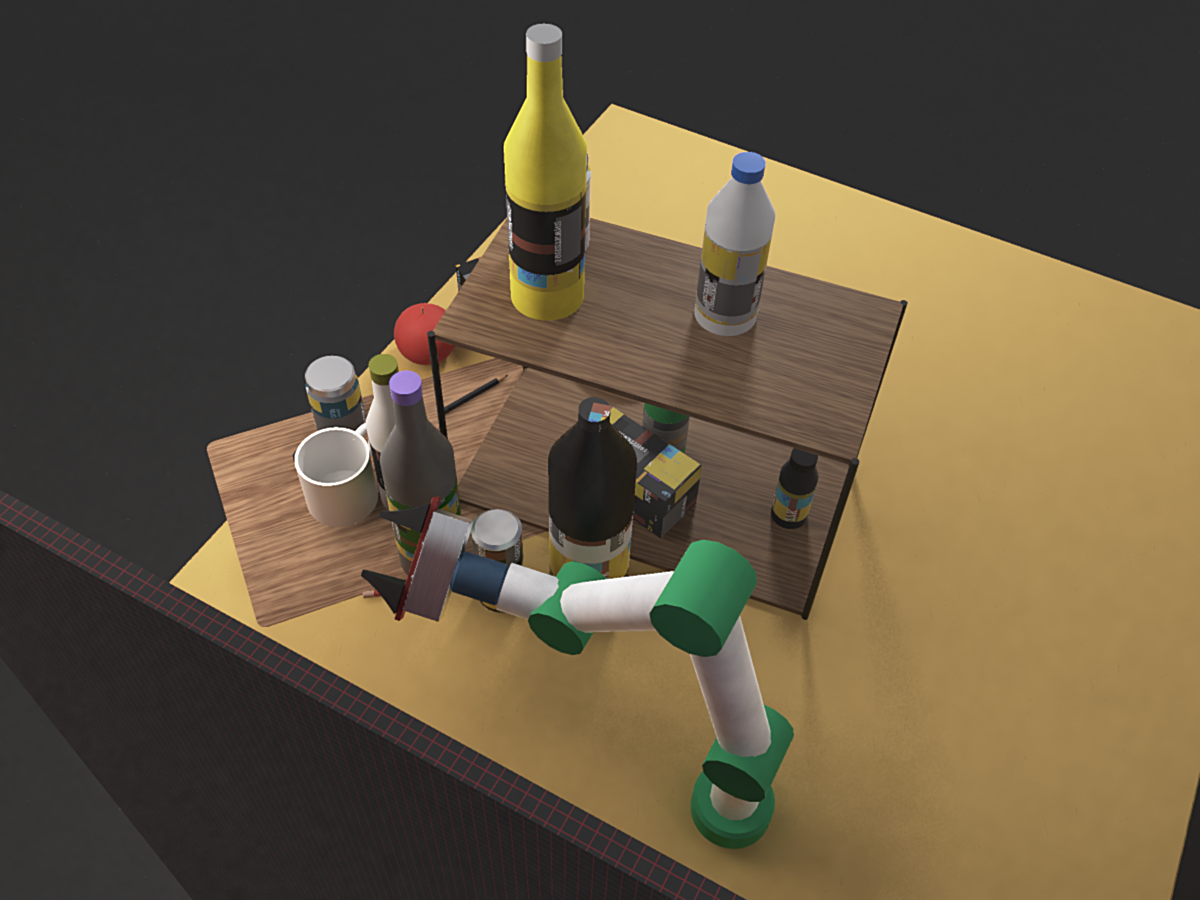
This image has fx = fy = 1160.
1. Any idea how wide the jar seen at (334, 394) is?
Roughly 0.2 ft
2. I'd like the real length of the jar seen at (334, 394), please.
Roughly 0.3 ft
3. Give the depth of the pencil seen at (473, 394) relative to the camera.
Roughly 4.9 ft
